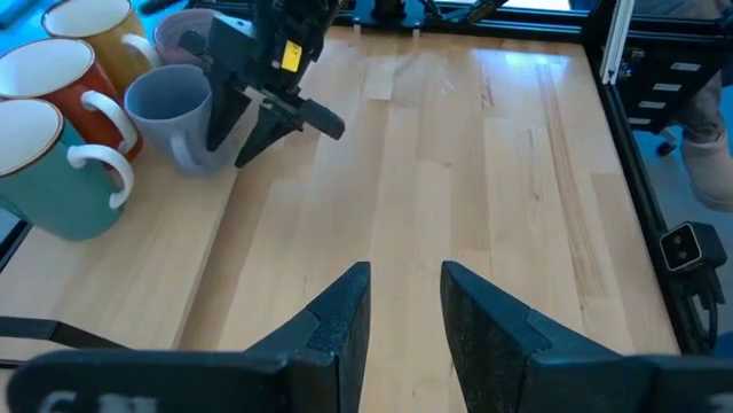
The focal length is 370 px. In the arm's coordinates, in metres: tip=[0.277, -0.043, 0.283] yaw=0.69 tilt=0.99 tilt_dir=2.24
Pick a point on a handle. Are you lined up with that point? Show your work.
Handle: at (95, 101)
Where the gripper would land if lowered straight down: below the image
Error right in the image: about -0.276 m
Error up in the image: about 0.253 m
Image right, in the arm's axes = (cos(yaw), sin(yaw)) = (cos(0.69), sin(0.69)) = (0.771, 0.637)
Image up, in the arm's axes = (-sin(yaw), cos(yaw)) = (-0.637, 0.771)
Move = error right * image right + error up * image up = -0.276 * (0.771, 0.637) + 0.253 * (-0.637, 0.771) = (-0.374, 0.019) m
Goal = tip + move = (0.277, -0.043) + (-0.374, 0.019) = (-0.097, -0.024) m
Distance to move = sqrt((-0.374)^2 + 0.019^2) = 0.374 m
Lined up (within 0.02 m)? 0.374 >= 0.02, so no
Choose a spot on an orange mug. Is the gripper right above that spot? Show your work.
Orange mug: at (52, 72)
Where the gripper would land if lowered straight down: below the image
Error right in the image: about -0.320 m
Error up in the image: about 0.276 m
Image right, in the arm's axes = (cos(yaw), sin(yaw)) = (cos(0.69), sin(0.69)) = (0.771, 0.637)
Image up, in the arm's axes = (-sin(yaw), cos(yaw)) = (-0.637, 0.771)
Move = error right * image right + error up * image up = -0.320 * (0.771, 0.637) + 0.276 * (-0.637, 0.771) = (-0.423, 0.009) m
Goal = tip + move = (0.277, -0.043) + (-0.423, 0.009) = (-0.146, -0.034) m
Distance to move = sqrt((-0.423)^2 + 0.009^2) = 0.423 m
Lined up (within 0.02 m)? 0.423 >= 0.02, so no
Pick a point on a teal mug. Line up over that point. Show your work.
Teal mug: at (62, 194)
Where the gripper would land if lowered straight down: below the image
Error right in the image: about -0.284 m
Error up in the image: about 0.160 m
Image right, in the arm's axes = (cos(yaw), sin(yaw)) = (cos(0.69), sin(0.69)) = (0.771, 0.637)
Image up, in the arm's axes = (-sin(yaw), cos(yaw)) = (-0.637, 0.771)
Move = error right * image right + error up * image up = -0.284 * (0.771, 0.637) + 0.160 * (-0.637, 0.771) = (-0.321, -0.058) m
Goal = tip + move = (0.277, -0.043) + (-0.321, -0.058) = (-0.044, -0.101) m
Distance to move = sqrt((-0.321)^2 + (-0.058)^2) = 0.326 m
Lined up before moving (within 0.02 m)? 0.326 >= 0.02, so no
